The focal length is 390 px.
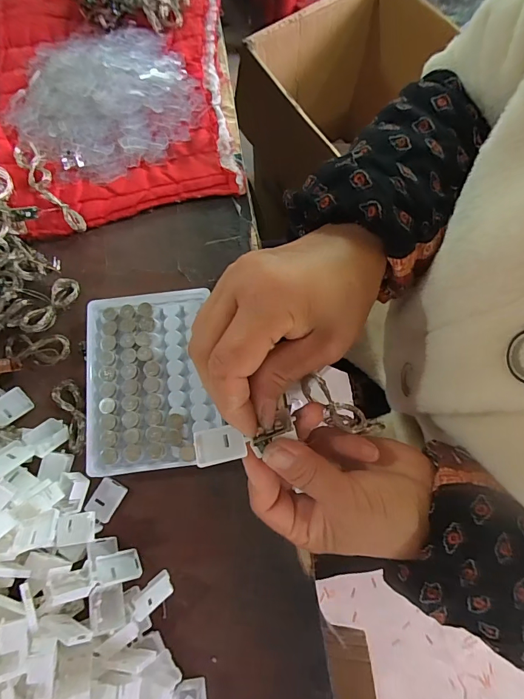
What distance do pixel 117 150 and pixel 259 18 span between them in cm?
135.9

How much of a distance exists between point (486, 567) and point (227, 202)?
1.056 ft

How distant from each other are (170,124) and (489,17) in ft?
0.85

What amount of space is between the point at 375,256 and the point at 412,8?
91.2 cm

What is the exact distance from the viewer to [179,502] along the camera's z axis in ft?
0.90

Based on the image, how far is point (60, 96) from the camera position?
0.36 m

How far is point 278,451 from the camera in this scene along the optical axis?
7.79 inches

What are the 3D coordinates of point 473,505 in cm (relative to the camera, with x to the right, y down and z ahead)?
(11.3, 8.3, 20.7)

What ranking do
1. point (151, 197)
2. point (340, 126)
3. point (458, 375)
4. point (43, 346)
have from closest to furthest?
1. point (458, 375)
2. point (43, 346)
3. point (151, 197)
4. point (340, 126)

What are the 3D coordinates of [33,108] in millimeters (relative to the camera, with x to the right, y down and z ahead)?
(-214, -226, 366)

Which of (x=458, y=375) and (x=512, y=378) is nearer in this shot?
(x=512, y=378)

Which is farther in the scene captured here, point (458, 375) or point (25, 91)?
point (25, 91)

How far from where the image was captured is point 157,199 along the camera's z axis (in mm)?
344

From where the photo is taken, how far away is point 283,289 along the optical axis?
0.578ft

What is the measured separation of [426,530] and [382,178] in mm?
191

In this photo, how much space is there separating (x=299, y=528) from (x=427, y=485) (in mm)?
77

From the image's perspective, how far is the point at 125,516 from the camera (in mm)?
274

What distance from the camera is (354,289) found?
19.5cm

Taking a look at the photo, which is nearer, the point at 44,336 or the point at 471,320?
the point at 471,320

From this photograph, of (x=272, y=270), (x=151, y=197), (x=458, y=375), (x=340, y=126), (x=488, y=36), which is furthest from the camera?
(x=340, y=126)

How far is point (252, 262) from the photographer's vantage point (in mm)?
187

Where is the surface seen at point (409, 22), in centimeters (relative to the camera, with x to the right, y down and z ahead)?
(30.6, -68.1, 82.4)

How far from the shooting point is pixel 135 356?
0.931 ft
